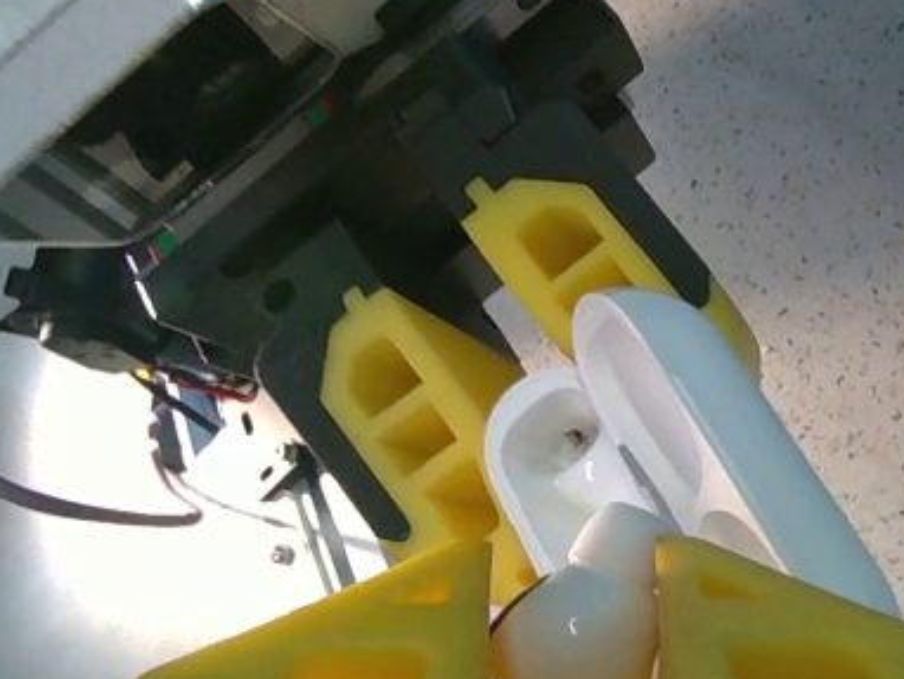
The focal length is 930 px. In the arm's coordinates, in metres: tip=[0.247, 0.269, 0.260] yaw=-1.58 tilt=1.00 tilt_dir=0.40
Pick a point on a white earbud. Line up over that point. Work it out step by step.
White earbud: pixel (583, 625)
Spot straight below the gripper: (575, 590)
Gap right in the picture ≈ 0.005 m
Gap up in the picture ≈ -0.004 m
Picture right, in the arm's axes = (cos(yaw), sin(yaw)) = (cos(-1.58), sin(-1.58)) = (-0.009, -1.000)
Picture up, in the arm's axes = (-sin(yaw), cos(yaw)) = (1.000, -0.009)
Move = gap right × picture right + gap up × picture up = 0.005 × (-0.009, -1.000) + (-0.004) × (1.000, -0.009) = (-0.004, -0.005) m
Target = tip + move = (0.247, 0.269) + (-0.004, -0.005) = (0.243, 0.264) m
Distance to move = √((-0.004)² + (-0.005)²) = 0.006 m
Lined up before the move (within 0.02 m)? 0.006 < 0.02, so yes
